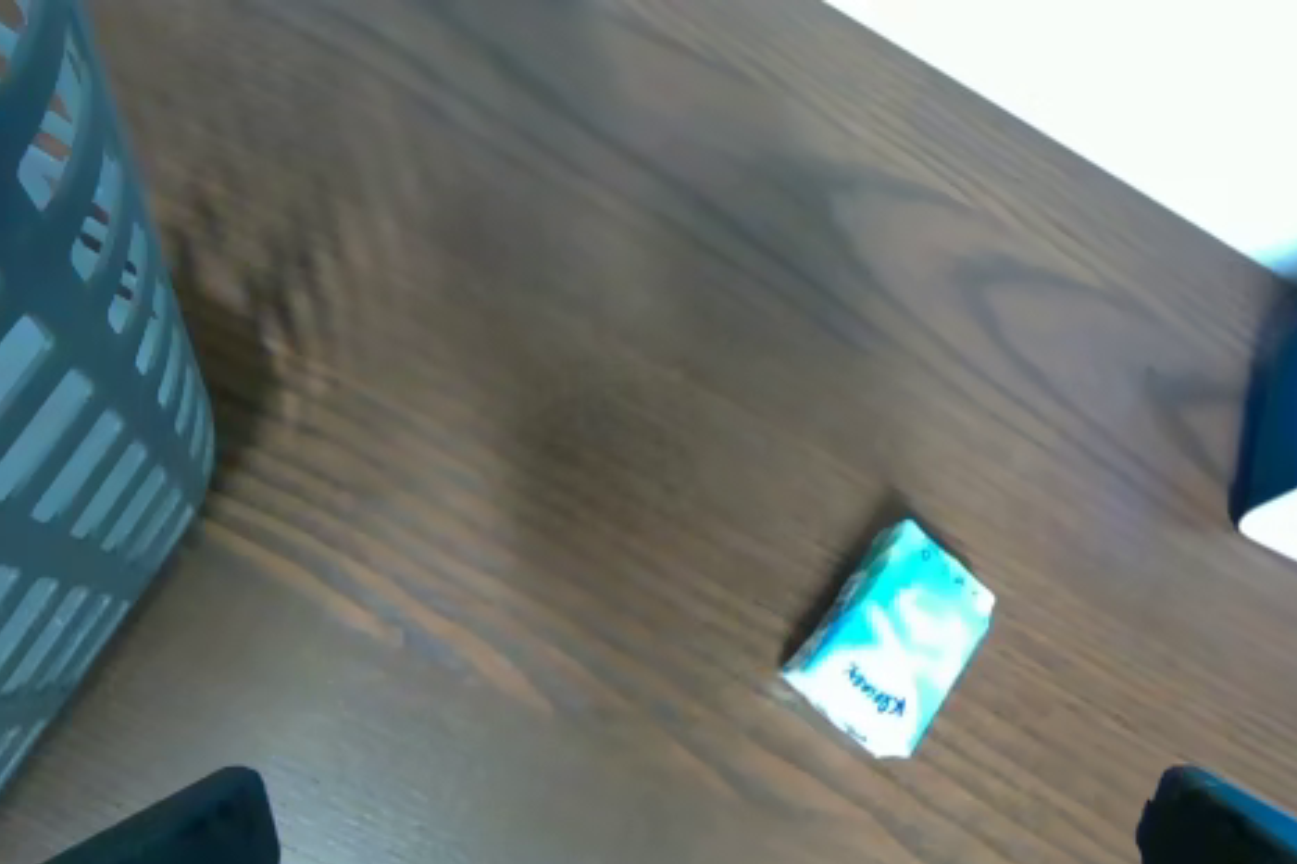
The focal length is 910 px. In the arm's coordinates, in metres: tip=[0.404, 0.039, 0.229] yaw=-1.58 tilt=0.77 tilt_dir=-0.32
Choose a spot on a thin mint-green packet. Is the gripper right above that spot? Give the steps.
Thin mint-green packet: pixel (876, 668)
Spot straight below the gripper: (501, 768)
Gap right in the image ≈ 0.129 m
Gap up in the image ≈ 0.036 m
Image right, in the arm's axes = (cos(yaw), sin(yaw)) = (cos(-1.58), sin(-1.58)) = (-0.009, -1.000)
Image up, in the arm's axes = (-sin(yaw), cos(yaw)) = (1.000, -0.009)
Move = gap right · image right + gap up · image up = 0.129 · (-0.009, -1.000) + 0.036 · (1.000, -0.009) = (0.035, -0.129) m
Target = tip + move = (0.404, 0.039) + (0.035, -0.129) = (0.439, -0.090) m
Length of the move = √(0.035² + (-0.129)²) = 0.134 m
Lined up (within 0.02 m)? 0.134 ≥ 0.02, so no
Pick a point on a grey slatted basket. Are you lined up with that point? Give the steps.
Grey slatted basket: pixel (6, 393)
Spot straight below the gripper: (501, 768)
Gap right in the image ≈ -0.116 m
Gap up in the image ≈ 0.077 m
Image right, in the arm's axes = (cos(yaw), sin(yaw)) = (cos(-1.58), sin(-1.58)) = (-0.009, -1.000)
Image up, in the arm's axes = (-sin(yaw), cos(yaw)) = (1.000, -0.009)
Move = gap right · image right + gap up · image up = -0.116 · (-0.009, -1.000) + 0.077 · (1.000, -0.009) = (0.078, 0.115) m
Target = tip + move = (0.404, 0.039) + (0.078, 0.115) = (0.482, 0.154) m
Length of the move = √(0.078² + 0.115²) = 0.139 m
Lined up (within 0.02 m)? 0.139 ≥ 0.02, so no
